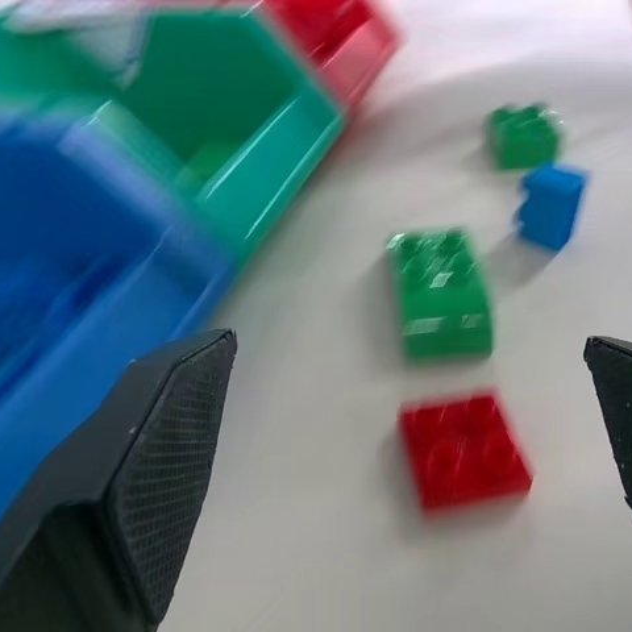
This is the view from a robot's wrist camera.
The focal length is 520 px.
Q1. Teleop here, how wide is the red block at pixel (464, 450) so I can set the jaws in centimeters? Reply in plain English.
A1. Close to 3.1 cm.

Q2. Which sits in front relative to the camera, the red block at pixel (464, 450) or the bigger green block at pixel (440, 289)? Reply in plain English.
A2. The red block, I think.

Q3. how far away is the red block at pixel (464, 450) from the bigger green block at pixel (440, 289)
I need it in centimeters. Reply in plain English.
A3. roughly 6.4 cm

